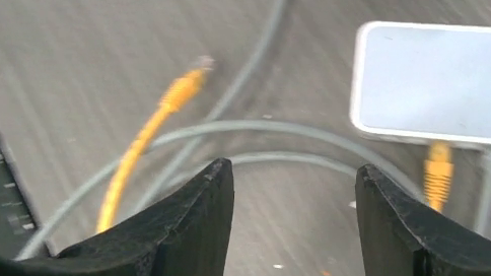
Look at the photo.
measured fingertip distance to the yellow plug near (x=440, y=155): 131 millimetres
